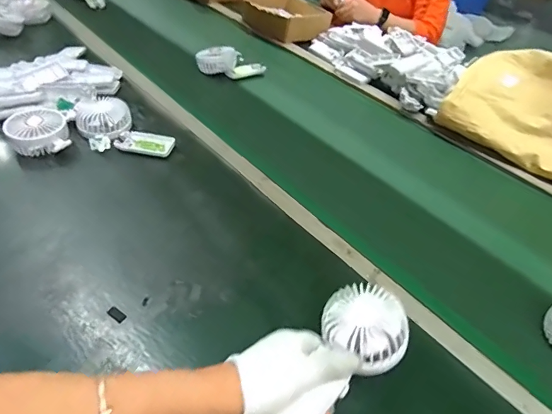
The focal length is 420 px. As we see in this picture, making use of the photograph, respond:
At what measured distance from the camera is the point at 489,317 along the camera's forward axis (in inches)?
23.63

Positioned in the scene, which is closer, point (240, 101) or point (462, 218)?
point (462, 218)

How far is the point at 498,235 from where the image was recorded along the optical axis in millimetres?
627

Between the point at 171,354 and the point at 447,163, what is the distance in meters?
0.507

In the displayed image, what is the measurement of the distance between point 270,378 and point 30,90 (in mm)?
703

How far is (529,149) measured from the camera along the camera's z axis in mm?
786

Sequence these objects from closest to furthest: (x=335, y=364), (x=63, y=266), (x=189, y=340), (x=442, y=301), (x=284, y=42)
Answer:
1. (x=335, y=364)
2. (x=189, y=340)
3. (x=63, y=266)
4. (x=442, y=301)
5. (x=284, y=42)

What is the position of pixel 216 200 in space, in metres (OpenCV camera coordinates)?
(-0.093, -0.010, 0.664)

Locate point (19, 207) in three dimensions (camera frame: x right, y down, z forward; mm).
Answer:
(-366, 0, 612)

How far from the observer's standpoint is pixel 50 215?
606mm

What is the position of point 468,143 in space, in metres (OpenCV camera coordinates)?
(0.394, -0.129, 0.847)

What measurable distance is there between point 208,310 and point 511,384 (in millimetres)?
355

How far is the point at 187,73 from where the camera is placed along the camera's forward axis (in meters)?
1.067

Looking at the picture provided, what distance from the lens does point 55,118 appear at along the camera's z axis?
688 mm

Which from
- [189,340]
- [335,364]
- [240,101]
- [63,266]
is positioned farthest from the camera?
[240,101]

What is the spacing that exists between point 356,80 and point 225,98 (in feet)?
1.044

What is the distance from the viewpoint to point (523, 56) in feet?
2.901

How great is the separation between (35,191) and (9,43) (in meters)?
0.572

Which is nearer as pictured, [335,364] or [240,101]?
[335,364]

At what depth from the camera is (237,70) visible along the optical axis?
953mm

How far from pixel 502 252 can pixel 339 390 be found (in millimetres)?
371

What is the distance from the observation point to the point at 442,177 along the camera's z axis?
0.686m

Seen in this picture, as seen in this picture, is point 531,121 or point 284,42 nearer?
point 531,121
